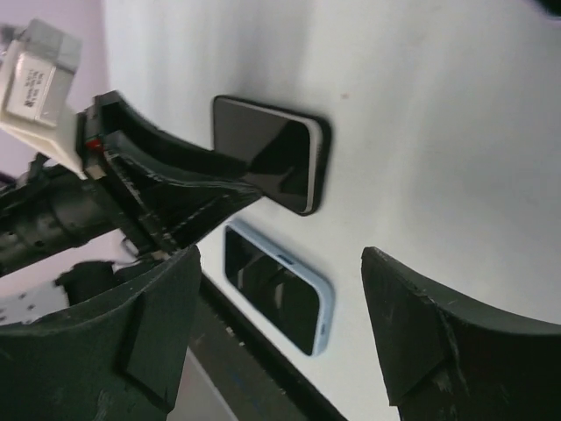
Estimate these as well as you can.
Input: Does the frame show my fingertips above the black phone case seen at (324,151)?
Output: no
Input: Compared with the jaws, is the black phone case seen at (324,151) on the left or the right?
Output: right
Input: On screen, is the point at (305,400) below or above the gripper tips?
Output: below
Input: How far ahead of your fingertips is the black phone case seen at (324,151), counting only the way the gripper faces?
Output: 104 mm
